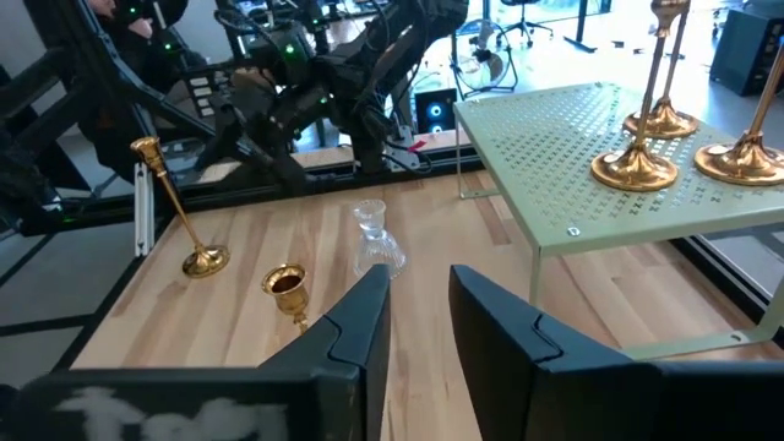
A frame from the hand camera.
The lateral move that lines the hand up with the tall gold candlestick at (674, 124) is 27.2 cm right.
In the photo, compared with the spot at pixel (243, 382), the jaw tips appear higher.
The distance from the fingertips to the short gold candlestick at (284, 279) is 20.8 cm.
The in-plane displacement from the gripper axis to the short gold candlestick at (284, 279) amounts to 8.8 cm left and 9.1 cm down.
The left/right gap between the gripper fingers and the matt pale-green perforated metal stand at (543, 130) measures 16.2 cm right.
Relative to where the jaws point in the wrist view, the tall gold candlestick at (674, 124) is 0.5 cm up.
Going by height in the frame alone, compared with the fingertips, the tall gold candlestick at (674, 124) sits higher.
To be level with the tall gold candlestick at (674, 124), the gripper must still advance 30.5 cm.
